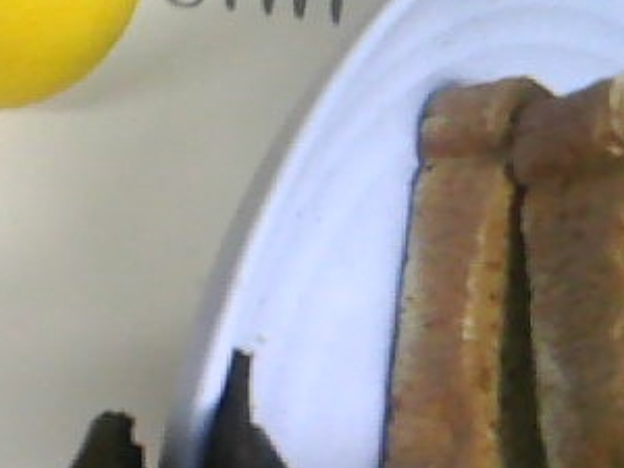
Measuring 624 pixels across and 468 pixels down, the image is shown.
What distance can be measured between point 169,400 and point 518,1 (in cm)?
11.4

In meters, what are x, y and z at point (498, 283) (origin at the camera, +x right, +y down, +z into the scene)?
(0.031, 0.009, 0.178)

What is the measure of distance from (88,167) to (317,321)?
0.293ft

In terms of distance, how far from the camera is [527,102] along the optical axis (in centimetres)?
18.2

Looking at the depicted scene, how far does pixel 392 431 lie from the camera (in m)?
0.18

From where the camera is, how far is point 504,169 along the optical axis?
181 mm

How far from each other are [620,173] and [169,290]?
110mm

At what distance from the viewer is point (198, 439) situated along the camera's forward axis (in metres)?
0.11

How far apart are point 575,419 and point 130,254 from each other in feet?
0.37

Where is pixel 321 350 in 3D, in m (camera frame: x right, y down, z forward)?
(0.002, 0.019, 0.169)

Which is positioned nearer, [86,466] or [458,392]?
[86,466]

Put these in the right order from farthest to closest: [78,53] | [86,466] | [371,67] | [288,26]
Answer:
1. [288,26]
2. [78,53]
3. [371,67]
4. [86,466]

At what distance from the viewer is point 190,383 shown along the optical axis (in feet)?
0.39

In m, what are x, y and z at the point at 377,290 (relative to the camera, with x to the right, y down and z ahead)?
(0.011, 0.010, 0.181)

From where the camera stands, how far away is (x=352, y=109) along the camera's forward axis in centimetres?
17.0

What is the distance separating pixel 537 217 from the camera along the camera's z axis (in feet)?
0.58

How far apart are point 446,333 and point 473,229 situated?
0.060ft

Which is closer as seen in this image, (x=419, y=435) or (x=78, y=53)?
(x=419, y=435)

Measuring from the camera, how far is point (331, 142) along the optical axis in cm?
16.6

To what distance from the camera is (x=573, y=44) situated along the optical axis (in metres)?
0.21

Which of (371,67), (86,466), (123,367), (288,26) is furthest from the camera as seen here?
(288,26)

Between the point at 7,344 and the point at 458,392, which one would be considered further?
the point at 7,344

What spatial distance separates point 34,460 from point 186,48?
4.29 inches
